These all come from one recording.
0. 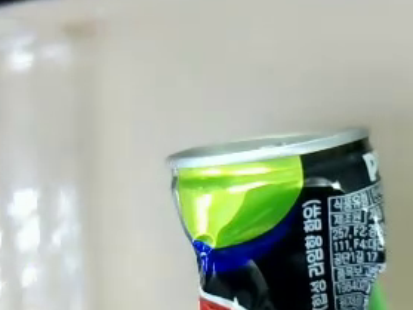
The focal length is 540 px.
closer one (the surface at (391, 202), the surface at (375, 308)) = the surface at (375, 308)
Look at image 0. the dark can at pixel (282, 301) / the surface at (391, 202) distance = 7 inches
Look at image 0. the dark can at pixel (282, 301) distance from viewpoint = 4 inches
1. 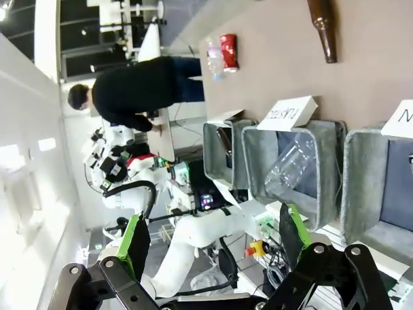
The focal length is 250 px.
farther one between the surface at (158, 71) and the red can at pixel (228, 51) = the surface at (158, 71)
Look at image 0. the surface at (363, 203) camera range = 4 inches
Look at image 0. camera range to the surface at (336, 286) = 4 inches
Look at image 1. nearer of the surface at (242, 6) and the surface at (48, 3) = the surface at (242, 6)
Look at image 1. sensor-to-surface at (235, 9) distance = 82 inches
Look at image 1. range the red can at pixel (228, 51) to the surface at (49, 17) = 210 inches
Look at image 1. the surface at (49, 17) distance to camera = 154 inches
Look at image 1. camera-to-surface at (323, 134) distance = 17 inches
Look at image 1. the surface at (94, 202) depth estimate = 213 inches
